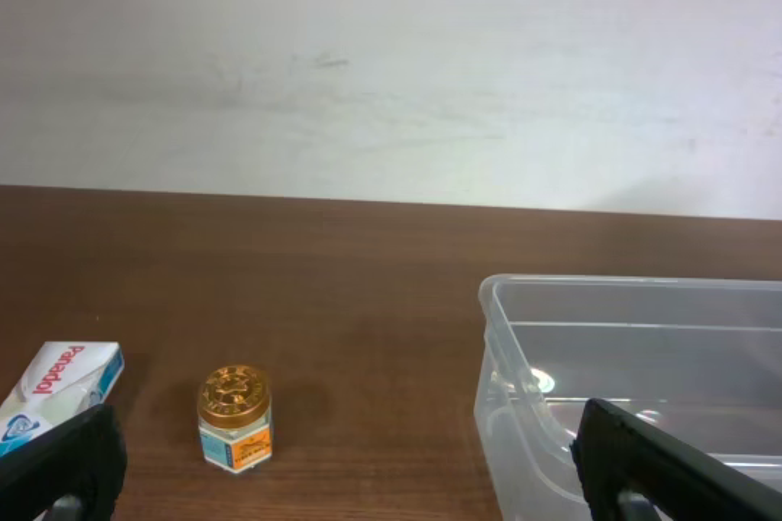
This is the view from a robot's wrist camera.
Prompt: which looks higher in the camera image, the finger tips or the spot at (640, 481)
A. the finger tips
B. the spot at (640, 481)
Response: A

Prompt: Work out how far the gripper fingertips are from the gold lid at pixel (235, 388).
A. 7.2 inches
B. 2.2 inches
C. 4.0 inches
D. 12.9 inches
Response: A

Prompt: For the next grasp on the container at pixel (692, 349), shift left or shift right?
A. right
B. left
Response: A

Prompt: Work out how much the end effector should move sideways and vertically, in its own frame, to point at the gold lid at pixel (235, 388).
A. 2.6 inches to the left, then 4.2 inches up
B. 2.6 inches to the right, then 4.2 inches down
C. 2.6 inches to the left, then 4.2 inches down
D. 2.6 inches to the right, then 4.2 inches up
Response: C

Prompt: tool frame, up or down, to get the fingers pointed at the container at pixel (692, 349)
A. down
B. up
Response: A

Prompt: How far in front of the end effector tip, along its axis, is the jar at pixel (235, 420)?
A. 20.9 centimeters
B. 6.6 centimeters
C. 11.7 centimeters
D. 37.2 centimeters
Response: C

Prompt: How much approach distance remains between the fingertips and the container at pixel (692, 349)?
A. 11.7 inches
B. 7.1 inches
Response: B

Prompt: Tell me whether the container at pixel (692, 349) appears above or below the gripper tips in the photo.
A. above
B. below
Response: A

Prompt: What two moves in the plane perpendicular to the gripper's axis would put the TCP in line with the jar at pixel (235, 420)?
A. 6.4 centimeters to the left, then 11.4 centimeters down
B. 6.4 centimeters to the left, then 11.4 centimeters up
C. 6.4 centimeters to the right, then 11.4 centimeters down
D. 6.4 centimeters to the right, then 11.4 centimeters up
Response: A

